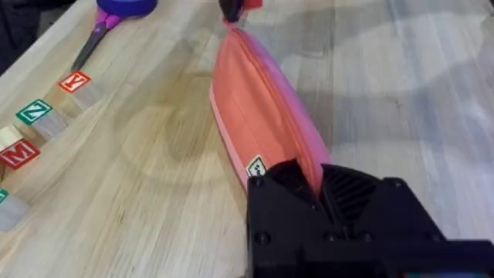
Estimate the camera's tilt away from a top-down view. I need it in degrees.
About 35°

